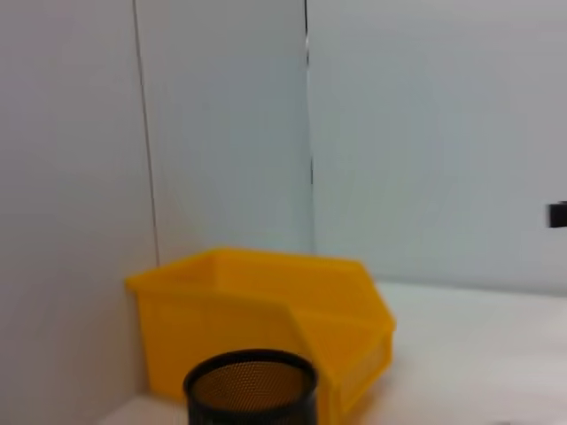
depth from camera for the surface at <338, 211>
Give it in centimetres. Number only.
88.3
How far back from the lens is the surface at <532, 57> in centimetres? Number only.
72.8
Estimate the distance from the camera to the surface at <205, 238>. Give it in centimetres. Number only.
62.5
